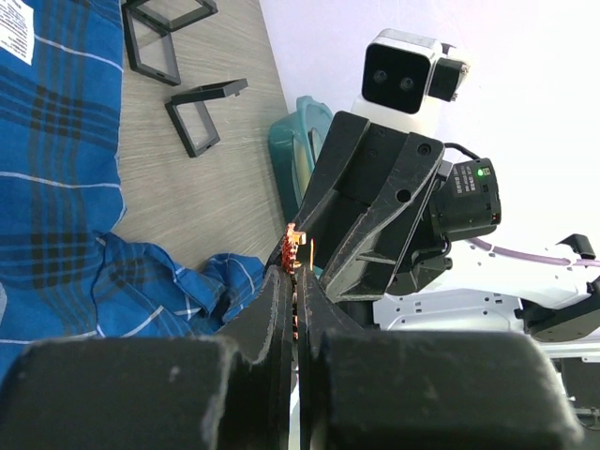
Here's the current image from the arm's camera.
Q: In this picture, how far from the camera is the spot at (529, 228)?
A: Approx. 75.6 cm.
Q: closer one? the spot at (451, 57) / the spot at (524, 64)
A: The spot at (451, 57).
Q: depth from camera for the spot at (396, 113)
A: Approx. 24.4 cm.
Q: What's the spatial distance between the spot at (396, 113) and the spot at (465, 196)?
A: Approx. 9.3 cm.
